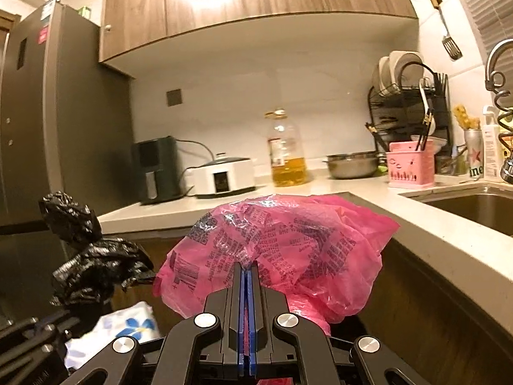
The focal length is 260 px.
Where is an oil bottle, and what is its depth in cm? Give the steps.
Pixel: (287, 159)
Endpoints: (268, 149), (302, 145)
Apparent size = sqrt((302 - 268)**2 + (149 - 145)**2) = 34 px
Actual size ~ 15.0 cm
Distance = focal length * actual size / apparent size = 260 * 15.0 / 34 = 114.7 cm
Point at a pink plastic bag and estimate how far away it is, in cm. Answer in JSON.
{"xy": [315, 249], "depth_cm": 12.2}
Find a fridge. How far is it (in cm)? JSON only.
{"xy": [54, 119], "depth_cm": 74.7}
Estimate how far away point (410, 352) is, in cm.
36.9
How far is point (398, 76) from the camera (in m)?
0.819
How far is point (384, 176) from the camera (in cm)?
103.4
